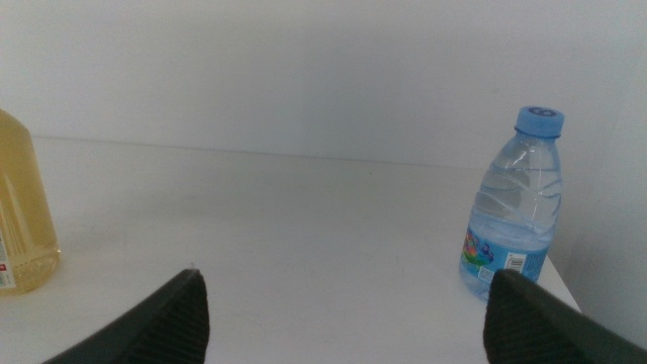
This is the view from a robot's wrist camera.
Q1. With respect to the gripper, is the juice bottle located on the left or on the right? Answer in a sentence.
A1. To line up with the juice bottle, the gripper must shift left.

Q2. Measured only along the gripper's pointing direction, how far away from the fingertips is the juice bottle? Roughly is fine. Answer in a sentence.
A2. In the pointing direction, the distance still to close between the jaws and the juice bottle is 0.22 m.

